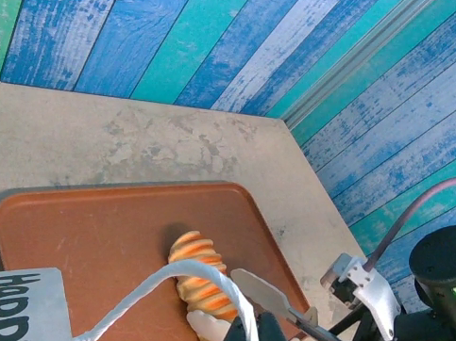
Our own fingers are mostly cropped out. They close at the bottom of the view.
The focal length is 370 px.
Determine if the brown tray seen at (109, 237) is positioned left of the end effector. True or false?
True.
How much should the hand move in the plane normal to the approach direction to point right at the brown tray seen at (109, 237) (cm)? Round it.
The in-plane displacement from the gripper axis to the brown tray seen at (109, 237) amounts to 16 centimeters to the left and 15 centimeters down.
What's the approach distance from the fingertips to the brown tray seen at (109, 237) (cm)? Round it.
Measured along the approach axis, the fingertips are short of the brown tray seen at (109, 237) by 29 centimeters.
